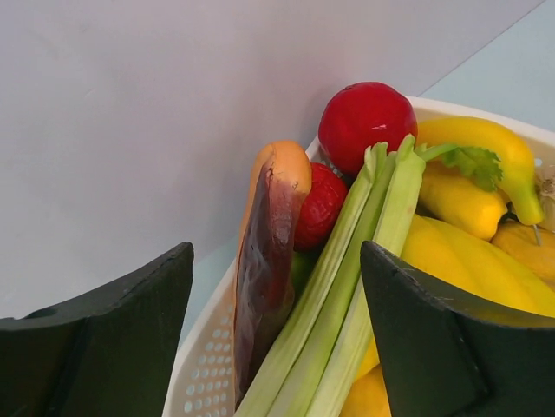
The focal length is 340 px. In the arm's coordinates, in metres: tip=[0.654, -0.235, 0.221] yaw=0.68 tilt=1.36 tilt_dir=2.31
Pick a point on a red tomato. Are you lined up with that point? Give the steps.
Red tomato: pixel (367, 115)
Going straight down, the gripper lands at: (292, 264)
Gap right in the picture: about 0.049 m
Gap up in the picture: about 0.115 m
Picture right, in the arm's axes = (cos(yaw), sin(yaw)) = (cos(0.68), sin(0.68)) = (0.778, 0.629)
Picture up, in the arm's axes = (-sin(yaw), cos(yaw)) = (-0.629, 0.778)
Move = gap right * picture right + gap up * picture up = 0.049 * (0.778, 0.629) + 0.115 * (-0.629, 0.778) = (-0.034, 0.120) m
New position = tip + move = (0.654, -0.235) + (-0.034, 0.120) = (0.620, -0.115) m
Length of the move = sqrt((-0.034)^2 + 0.120^2) = 0.125 m
Lined up (within 0.02 m)? 0.125 >= 0.02, so no
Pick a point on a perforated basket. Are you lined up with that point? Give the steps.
Perforated basket: pixel (201, 388)
Going straight down, the gripper lands at: (292, 264)
Gap right in the picture: about -0.110 m
Gap up in the picture: about -0.059 m
Picture right, in the arm's axes = (cos(yaw), sin(yaw)) = (cos(0.68), sin(0.68)) = (0.778, 0.629)
Picture up, in the arm's axes = (-sin(yaw), cos(yaw)) = (-0.629, 0.778)
Move = gap right * picture right + gap up * picture up = -0.110 * (0.778, 0.629) + (-0.059) * (-0.629, 0.778) = (-0.048, -0.115) m
New position = tip + move = (0.654, -0.235) + (-0.048, -0.115) = (0.606, -0.350) m
Length of the move = sqrt((-0.048)^2 + (-0.115)^2) = 0.125 m
Lined up (within 0.02 m)? 0.125 >= 0.02, so no
